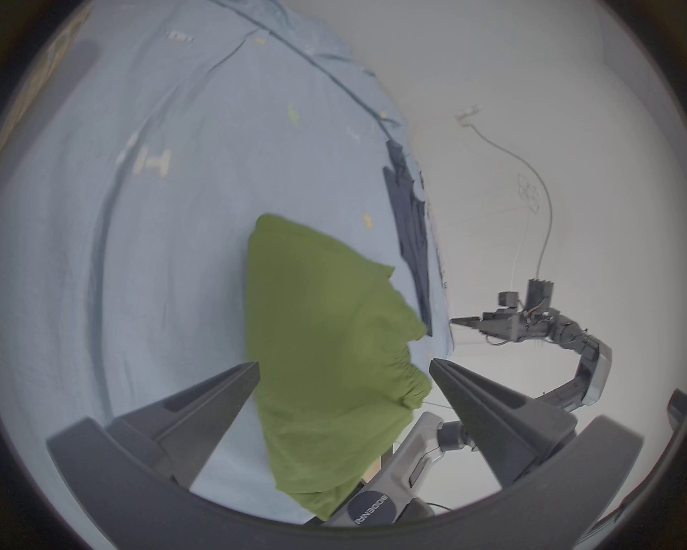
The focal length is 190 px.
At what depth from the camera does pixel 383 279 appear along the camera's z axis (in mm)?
237

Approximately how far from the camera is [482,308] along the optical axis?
0.744 m

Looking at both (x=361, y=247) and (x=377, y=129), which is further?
(x=377, y=129)

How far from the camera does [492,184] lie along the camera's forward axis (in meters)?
0.736

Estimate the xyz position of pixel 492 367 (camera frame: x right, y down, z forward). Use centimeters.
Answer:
(70.5, 43.8, 66.6)

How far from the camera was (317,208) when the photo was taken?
0.797ft

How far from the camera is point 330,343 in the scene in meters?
0.173

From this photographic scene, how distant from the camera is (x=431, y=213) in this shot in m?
0.940

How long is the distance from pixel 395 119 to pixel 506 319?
0.822 m

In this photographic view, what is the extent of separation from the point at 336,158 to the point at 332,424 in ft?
1.290

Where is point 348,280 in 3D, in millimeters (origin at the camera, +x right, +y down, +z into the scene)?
(6, 6, 192)

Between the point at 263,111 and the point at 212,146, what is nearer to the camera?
the point at 212,146

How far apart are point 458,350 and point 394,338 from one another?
782mm

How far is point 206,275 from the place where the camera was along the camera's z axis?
0.410 ft

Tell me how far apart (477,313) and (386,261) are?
0.698 m

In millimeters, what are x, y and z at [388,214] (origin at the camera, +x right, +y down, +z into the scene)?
(115, -155, 449)

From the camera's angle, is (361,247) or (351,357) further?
(361,247)

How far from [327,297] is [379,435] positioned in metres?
0.186

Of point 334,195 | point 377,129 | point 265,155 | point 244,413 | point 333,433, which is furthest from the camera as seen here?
point 377,129

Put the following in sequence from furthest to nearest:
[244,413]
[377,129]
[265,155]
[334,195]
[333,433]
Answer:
[377,129] → [334,195] → [265,155] → [333,433] → [244,413]

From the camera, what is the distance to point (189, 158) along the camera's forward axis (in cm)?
11.7

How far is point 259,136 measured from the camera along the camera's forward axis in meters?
0.181

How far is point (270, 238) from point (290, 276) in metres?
0.036
